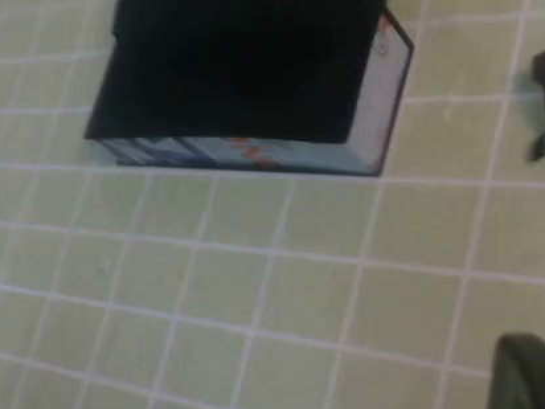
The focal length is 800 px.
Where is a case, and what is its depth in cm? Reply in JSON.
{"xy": [251, 41], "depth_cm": 39.1}
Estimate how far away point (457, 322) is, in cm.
34.0
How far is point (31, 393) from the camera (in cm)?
45.9
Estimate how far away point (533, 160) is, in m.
0.344
